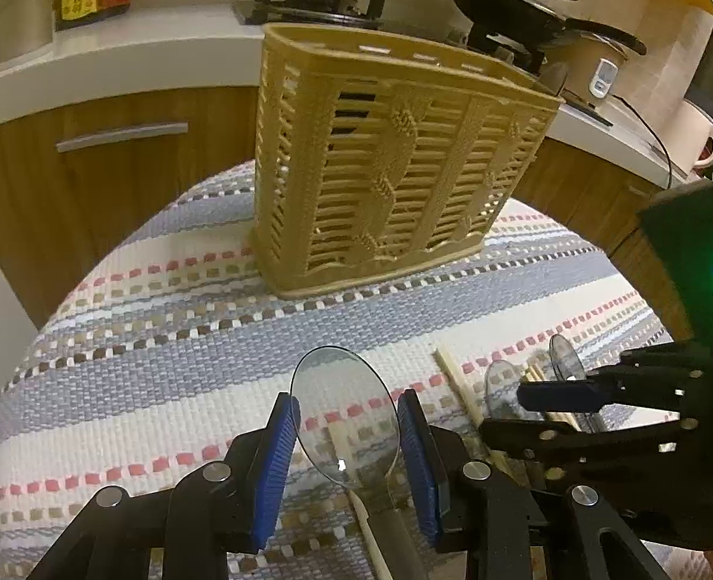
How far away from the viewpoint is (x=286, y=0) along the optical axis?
0.446 metres

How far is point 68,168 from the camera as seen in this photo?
0.274m

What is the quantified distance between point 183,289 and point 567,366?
266mm

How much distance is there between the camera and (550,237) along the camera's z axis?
1.111ft

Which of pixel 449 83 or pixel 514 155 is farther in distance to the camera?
pixel 514 155

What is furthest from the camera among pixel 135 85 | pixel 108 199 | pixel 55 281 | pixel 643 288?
pixel 643 288

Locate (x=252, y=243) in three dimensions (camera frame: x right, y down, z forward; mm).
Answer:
(-69, -31, 235)

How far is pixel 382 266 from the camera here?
0.764 feet

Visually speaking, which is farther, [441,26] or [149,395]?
[441,26]

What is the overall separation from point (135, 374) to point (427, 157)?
0.615ft

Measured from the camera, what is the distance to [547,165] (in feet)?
1.674

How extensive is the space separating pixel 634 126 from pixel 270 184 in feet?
4.257

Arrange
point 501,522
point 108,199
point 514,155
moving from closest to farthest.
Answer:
point 501,522
point 514,155
point 108,199

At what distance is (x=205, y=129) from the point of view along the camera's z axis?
312 millimetres

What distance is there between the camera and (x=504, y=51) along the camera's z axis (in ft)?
1.526

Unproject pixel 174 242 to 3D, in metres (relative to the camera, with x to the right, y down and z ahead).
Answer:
(-0.123, -0.033, 0.225)

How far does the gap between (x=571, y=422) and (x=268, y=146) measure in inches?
9.58

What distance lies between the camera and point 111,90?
0.234m

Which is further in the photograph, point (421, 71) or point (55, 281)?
point (55, 281)

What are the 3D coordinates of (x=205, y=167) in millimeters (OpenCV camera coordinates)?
(-157, -130, 344)

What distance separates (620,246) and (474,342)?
33.16 inches

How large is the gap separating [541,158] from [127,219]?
22.69 inches

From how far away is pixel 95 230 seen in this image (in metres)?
0.344
